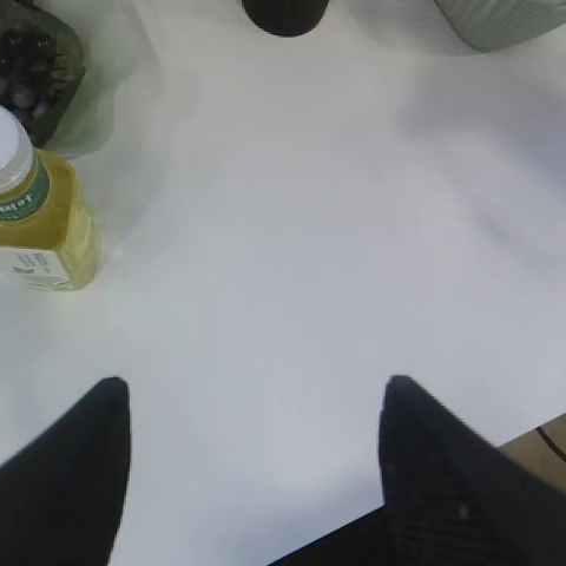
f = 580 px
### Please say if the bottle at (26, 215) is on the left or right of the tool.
Left, that's it.

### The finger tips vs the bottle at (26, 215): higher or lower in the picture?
In the picture, the finger tips appear lower than the bottle at (26, 215).

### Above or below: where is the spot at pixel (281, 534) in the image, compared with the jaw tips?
In the image, the spot at pixel (281, 534) is below the jaw tips.

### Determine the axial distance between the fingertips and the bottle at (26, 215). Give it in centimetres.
19.8 centimetres ahead.

